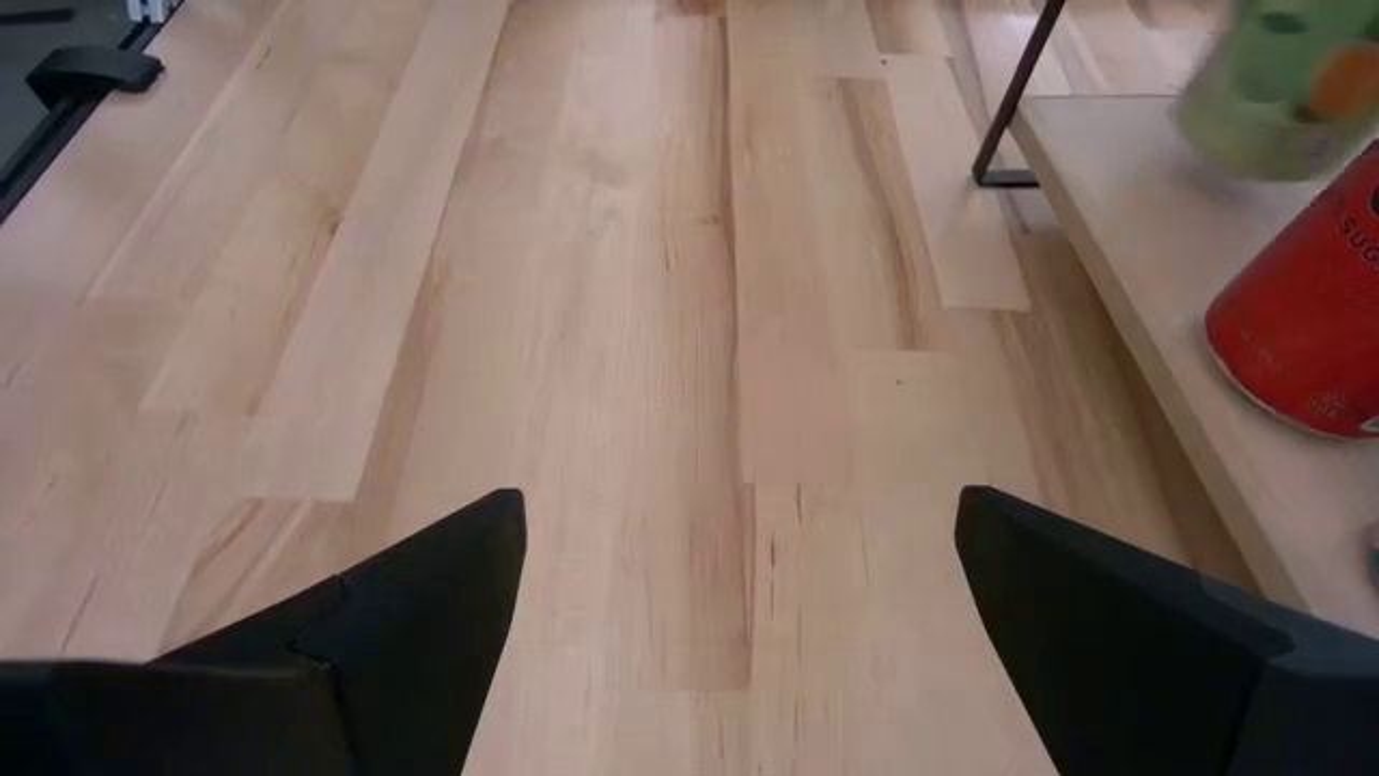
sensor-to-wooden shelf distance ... 27.7 cm
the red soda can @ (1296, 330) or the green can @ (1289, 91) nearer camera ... The red soda can
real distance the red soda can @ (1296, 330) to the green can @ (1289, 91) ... 9.9 cm
